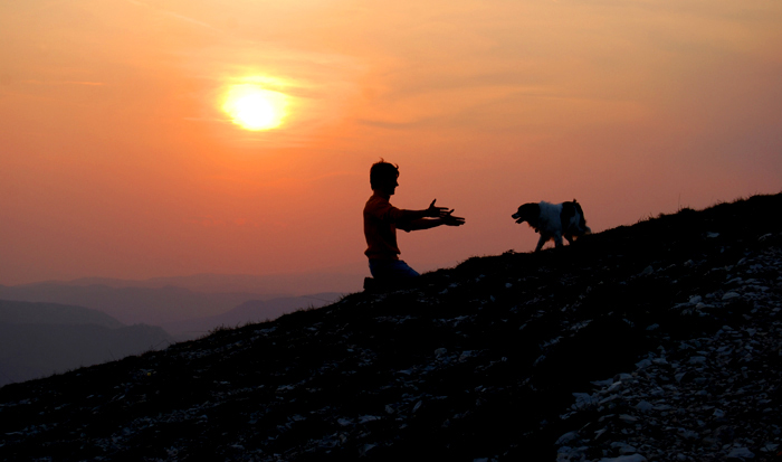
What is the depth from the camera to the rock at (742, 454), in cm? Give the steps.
Edge pixels: (726, 455), (754, 455)
Real size across the view ≈ 26.4 cm
Apparent size = 754 − 726 = 28 px
Focal length ≈ 590 px
Distance from the camera = focal length × real size ÷ apparent size = 590 × 26.4 ÷ 28 = 556.3 cm
